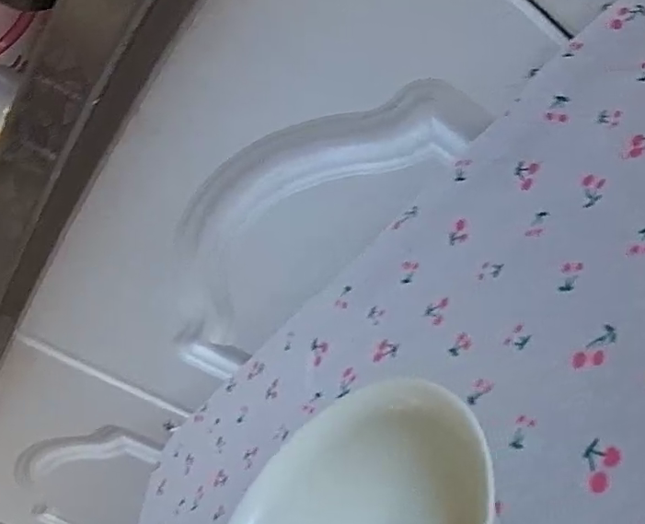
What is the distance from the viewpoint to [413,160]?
332mm

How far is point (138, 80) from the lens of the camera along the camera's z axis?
30.9cm

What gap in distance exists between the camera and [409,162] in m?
0.333

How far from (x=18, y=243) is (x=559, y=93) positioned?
0.288 meters

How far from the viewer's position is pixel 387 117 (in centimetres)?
32.0

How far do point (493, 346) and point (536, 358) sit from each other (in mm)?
23

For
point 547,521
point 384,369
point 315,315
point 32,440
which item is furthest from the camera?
point 32,440

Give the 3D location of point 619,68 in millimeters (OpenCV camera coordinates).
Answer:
(114, -80, 243)

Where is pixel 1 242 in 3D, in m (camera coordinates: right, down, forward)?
(-0.178, -0.018, 0.359)

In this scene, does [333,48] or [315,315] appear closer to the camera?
[333,48]

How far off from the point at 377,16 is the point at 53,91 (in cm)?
14.5

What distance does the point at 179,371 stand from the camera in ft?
1.503

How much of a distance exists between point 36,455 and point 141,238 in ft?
0.971

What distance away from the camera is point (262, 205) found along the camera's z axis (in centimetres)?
36.0

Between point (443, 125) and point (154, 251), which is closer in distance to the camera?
point (443, 125)

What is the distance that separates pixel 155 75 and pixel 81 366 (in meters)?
0.242

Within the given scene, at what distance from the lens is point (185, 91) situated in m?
0.316

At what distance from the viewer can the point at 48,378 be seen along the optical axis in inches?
18.72

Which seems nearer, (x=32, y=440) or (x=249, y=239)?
(x=249, y=239)

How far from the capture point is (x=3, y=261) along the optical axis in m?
0.370

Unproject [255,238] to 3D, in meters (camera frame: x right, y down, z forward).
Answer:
(-0.036, -0.013, 0.374)

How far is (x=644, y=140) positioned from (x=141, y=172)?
0.241 metres

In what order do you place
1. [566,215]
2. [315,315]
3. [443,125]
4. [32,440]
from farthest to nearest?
[32,440], [315,315], [443,125], [566,215]
